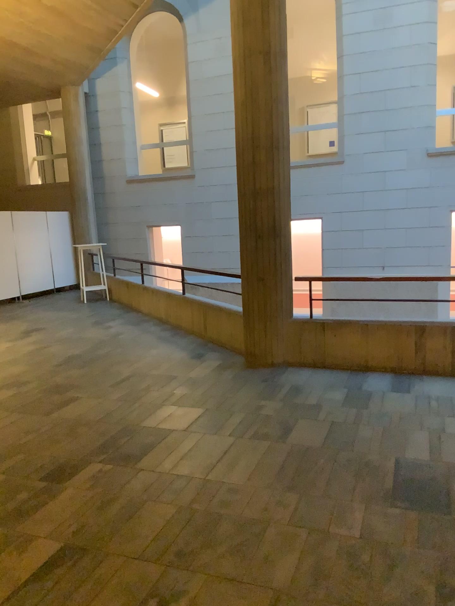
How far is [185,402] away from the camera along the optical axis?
425 cm

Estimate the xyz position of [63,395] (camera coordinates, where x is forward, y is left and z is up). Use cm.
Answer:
(453, 146, -89)

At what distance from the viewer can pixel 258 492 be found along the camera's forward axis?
2.81m

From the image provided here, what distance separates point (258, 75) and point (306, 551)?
13.7 feet

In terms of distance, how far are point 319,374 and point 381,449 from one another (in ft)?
5.43

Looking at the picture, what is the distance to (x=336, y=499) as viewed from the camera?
2705 millimetres

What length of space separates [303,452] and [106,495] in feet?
4.11

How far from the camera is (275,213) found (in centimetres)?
496

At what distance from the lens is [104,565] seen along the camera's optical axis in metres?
2.27

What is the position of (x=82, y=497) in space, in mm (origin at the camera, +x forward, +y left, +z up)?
(2844, 812, -1137)

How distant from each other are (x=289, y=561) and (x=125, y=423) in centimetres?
193

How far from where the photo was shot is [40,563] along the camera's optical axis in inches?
91.1

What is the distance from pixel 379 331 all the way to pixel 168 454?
263 centimetres

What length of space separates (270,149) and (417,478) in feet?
10.6

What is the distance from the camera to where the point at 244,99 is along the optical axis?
5.00 metres

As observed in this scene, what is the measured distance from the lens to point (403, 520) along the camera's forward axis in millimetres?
2494

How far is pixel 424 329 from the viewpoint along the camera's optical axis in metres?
4.84

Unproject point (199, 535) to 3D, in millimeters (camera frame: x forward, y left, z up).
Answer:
(2455, 134, -1166)
